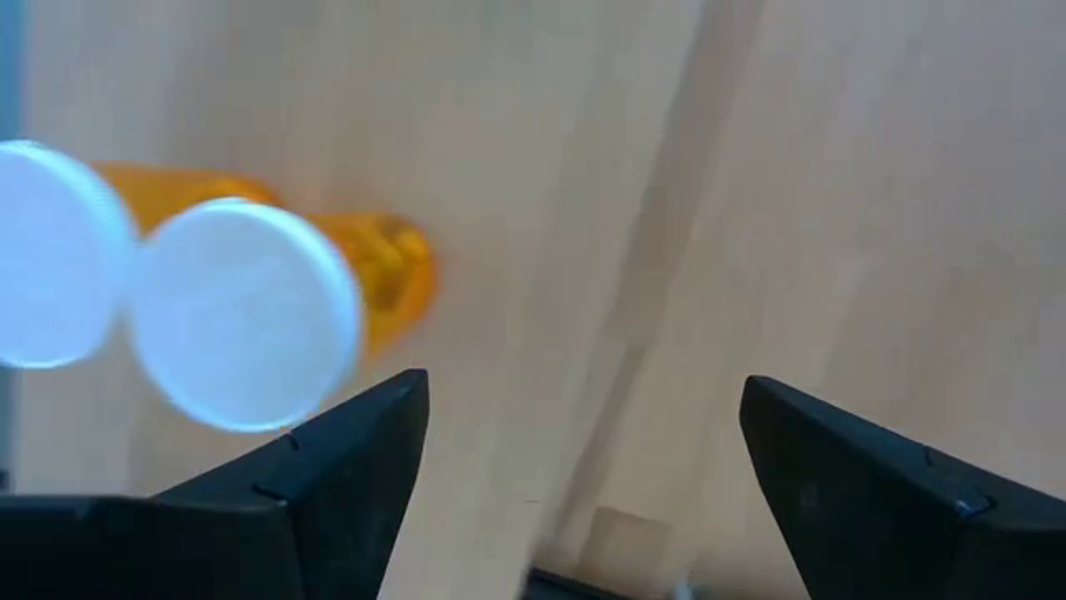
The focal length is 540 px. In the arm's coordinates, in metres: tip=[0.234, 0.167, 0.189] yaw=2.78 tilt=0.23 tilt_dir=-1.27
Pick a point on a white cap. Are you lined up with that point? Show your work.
White cap: at (245, 297)
Where the gripper would land: (599, 338)
Error right in the picture ≈ -0.065 m
Error up in the picture ≈ 0.022 m
Picture right, in the arm's axes = (cos(yaw), sin(yaw)) = (cos(2.78), sin(2.78)) = (-0.935, 0.354)
Picture up, in the arm's axes = (-sin(yaw), cos(yaw)) = (-0.354, -0.935)
Move = error right × picture right + error up × picture up = -0.065 × (-0.935, 0.354) + 0.022 × (-0.354, -0.935) = (0.053, -0.044) m
Goal = tip + move = (0.234, 0.167) + (0.053, -0.044) = (0.287, 0.123) m
Distance to move = √(0.053² + (-0.044)²) = 0.069 m
Lined up (within 0.02 m)? 0.069 ≥ 0.02, so no
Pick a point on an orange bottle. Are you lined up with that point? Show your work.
Orange bottle: at (383, 244)
Where the gripper would land: (599, 338)
Error right in the picture ≈ -0.059 m
Error up in the picture ≈ 0.029 m
Picture right, in the arm's axes = (cos(yaw), sin(yaw)) = (cos(2.78), sin(2.78)) = (-0.935, 0.354)
Picture up, in the arm's axes = (-sin(yaw), cos(yaw)) = (-0.354, -0.935)
Move = error right × picture right + error up × picture up = -0.059 × (-0.935, 0.354) + 0.029 × (-0.354, -0.935) = (0.045, -0.048) m
Goal = tip + move = (0.234, 0.167) + (0.045, -0.048) = (0.279, 0.119) m
Distance to move = √(0.045² + (-0.048)²) = 0.066 m
Lined up (within 0.02 m)? 0.066 ≥ 0.02, so no
